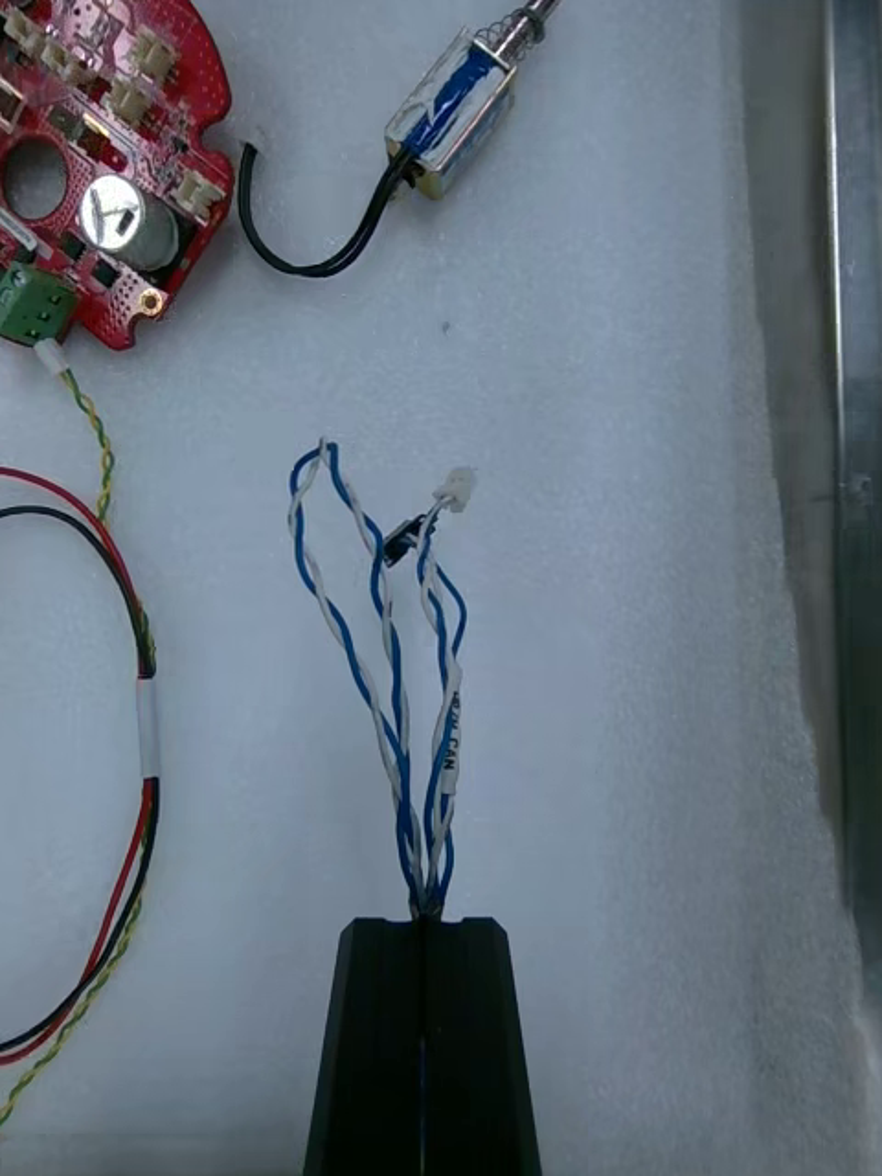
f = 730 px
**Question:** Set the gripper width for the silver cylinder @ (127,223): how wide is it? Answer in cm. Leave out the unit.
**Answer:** 1.5

